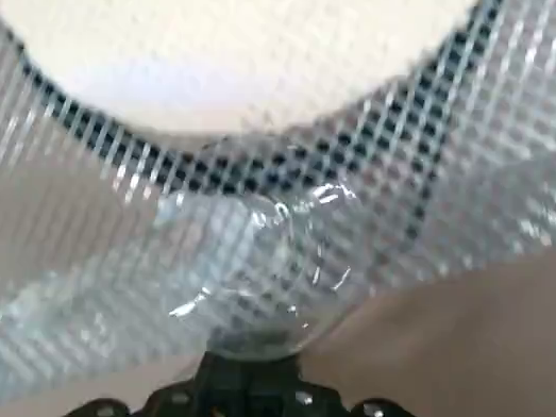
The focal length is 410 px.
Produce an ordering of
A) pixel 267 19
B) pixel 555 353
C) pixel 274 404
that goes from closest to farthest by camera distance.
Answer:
pixel 267 19
pixel 274 404
pixel 555 353

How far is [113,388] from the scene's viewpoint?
0.603ft

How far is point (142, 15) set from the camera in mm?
63

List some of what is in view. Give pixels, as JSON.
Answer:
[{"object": "alcohol lamp", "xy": [257, 283]}]

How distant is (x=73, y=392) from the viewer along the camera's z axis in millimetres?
186

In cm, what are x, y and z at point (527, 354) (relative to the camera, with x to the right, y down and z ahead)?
(10.3, 6.0, 16.4)

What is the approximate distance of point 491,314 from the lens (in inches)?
6.63

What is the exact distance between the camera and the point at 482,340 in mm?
167

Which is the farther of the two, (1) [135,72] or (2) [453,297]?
(2) [453,297]

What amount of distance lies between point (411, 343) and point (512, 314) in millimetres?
43

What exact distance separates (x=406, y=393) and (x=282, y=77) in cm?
15.5

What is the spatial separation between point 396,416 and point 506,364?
9.9 centimetres

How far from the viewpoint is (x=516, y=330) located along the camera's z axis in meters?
0.17

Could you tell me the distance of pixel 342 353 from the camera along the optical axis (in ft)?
0.57

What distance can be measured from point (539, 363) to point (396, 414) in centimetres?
10.7

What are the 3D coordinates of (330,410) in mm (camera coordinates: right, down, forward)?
(12, 48, 96)

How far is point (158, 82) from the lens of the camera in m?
0.06

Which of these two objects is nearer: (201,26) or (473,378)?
(201,26)
